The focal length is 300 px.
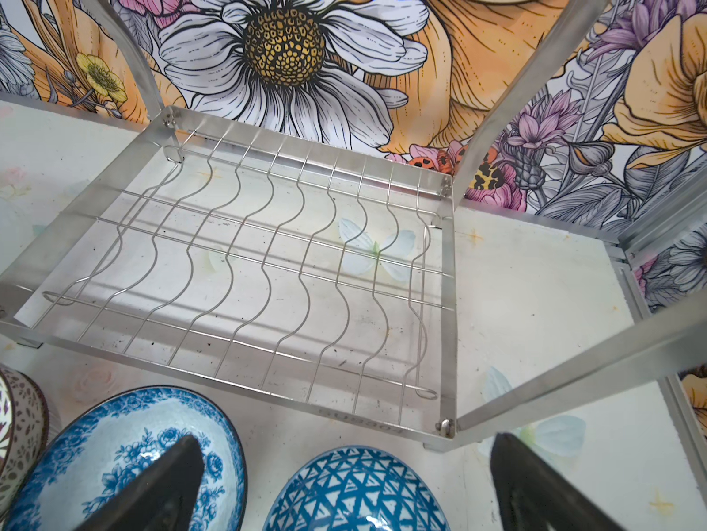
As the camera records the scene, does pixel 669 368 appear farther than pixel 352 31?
No

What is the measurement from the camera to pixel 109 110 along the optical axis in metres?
0.478

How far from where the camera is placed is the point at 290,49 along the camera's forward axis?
37.4 centimetres

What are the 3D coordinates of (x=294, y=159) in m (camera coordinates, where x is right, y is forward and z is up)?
(-0.080, 0.401, 0.130)

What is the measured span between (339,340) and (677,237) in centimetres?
51.3

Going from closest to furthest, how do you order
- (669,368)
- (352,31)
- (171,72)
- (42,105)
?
(669,368) → (352,31) → (171,72) → (42,105)

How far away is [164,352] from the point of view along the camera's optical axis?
0.900 feet

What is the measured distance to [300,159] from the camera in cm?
39.5

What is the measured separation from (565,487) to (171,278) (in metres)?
0.352

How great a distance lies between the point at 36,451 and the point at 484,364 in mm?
363

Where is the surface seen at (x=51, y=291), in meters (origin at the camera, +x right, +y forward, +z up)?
(-0.306, 0.291, -0.025)

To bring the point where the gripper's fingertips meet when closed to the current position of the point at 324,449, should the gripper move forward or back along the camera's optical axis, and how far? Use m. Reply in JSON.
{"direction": "forward", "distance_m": 0.157}

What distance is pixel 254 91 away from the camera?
41.8cm

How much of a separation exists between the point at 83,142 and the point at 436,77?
1.590ft

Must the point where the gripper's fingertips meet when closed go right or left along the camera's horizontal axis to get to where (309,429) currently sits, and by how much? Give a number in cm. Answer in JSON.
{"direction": "left", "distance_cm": 3.6}

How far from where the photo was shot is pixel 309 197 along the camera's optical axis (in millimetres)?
416

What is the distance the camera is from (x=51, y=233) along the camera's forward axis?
25.5cm

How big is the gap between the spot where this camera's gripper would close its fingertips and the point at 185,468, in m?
0.046

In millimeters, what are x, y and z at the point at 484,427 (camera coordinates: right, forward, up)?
(83, 185, -96)

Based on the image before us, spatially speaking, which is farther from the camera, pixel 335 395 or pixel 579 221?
pixel 579 221

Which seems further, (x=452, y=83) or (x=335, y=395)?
(x=452, y=83)

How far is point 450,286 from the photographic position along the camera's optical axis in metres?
0.292

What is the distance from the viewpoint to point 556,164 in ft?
1.415

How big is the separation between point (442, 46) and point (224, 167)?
31.1 centimetres

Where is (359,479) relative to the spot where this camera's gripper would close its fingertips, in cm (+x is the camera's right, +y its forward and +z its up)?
(0.7, 8.8, -7.0)

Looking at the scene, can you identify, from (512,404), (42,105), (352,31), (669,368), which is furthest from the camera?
(42,105)

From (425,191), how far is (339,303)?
180 millimetres
